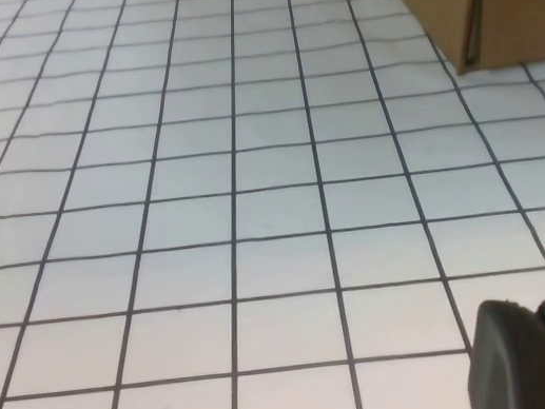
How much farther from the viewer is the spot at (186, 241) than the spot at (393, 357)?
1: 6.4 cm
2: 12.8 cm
1
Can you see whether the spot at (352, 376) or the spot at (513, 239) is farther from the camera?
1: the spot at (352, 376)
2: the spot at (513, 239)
2
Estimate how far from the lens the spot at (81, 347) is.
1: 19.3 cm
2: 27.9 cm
2
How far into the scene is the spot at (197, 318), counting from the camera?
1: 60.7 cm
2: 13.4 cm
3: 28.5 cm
3
